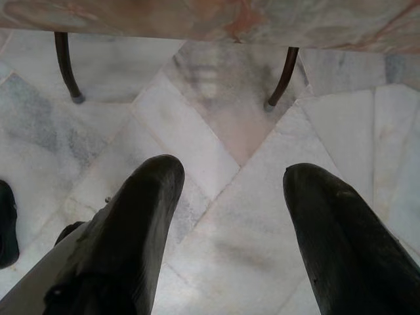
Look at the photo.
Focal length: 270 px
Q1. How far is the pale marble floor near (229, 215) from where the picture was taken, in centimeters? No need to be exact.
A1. 65 cm

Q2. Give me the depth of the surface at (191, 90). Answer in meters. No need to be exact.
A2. 0.64 m

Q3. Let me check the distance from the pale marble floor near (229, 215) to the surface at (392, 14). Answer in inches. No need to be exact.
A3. 20 in

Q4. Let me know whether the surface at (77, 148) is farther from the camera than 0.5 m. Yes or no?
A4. yes

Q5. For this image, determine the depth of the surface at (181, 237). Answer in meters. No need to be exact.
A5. 0.64 m

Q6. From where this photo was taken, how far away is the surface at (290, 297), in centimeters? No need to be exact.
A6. 68 cm

